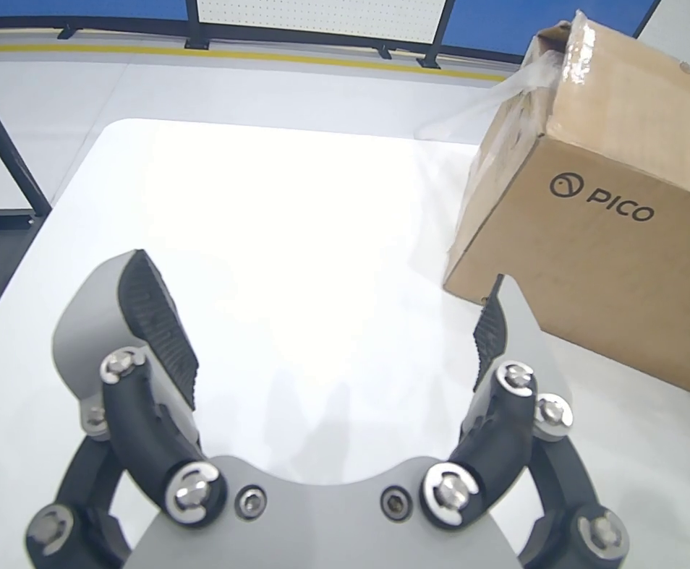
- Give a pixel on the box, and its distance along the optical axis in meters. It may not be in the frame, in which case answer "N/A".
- (634, 240), 0.223 m
